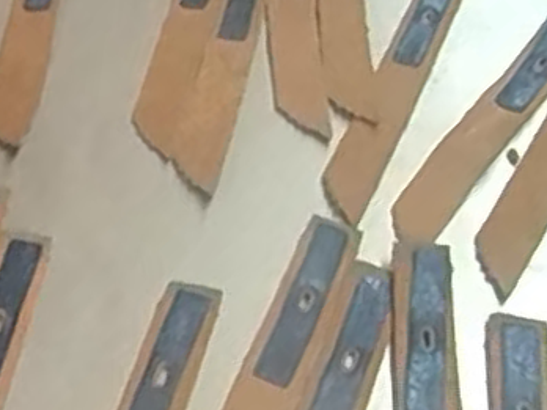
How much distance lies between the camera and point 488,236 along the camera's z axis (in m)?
0.29

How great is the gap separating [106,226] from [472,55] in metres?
0.14

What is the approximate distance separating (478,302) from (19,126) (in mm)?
154

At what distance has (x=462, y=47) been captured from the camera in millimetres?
343

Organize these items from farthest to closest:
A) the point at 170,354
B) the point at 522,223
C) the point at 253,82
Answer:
the point at 253,82, the point at 522,223, the point at 170,354

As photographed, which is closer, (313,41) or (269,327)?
(269,327)

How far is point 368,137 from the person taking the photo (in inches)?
12.53

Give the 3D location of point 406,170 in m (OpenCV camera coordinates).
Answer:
(0.042, -0.011, 0.307)

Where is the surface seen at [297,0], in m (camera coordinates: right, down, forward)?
(0.009, -0.076, 0.358)

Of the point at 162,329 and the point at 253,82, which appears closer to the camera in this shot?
the point at 162,329

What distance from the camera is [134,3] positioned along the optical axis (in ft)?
1.17

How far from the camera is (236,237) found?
29.2 centimetres

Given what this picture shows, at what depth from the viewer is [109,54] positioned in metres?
0.34

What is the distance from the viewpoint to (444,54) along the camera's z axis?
34.3cm

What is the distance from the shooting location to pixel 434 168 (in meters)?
0.31

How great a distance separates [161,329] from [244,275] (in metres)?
0.03

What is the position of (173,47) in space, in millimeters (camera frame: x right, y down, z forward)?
(-36, -56, 342)

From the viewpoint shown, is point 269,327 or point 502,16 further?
point 502,16

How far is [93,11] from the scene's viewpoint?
0.35 metres

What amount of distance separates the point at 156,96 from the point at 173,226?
2.15 inches

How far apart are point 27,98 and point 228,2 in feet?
0.28

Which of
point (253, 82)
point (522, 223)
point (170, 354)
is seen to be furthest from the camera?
point (253, 82)

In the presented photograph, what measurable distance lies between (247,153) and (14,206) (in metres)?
0.07
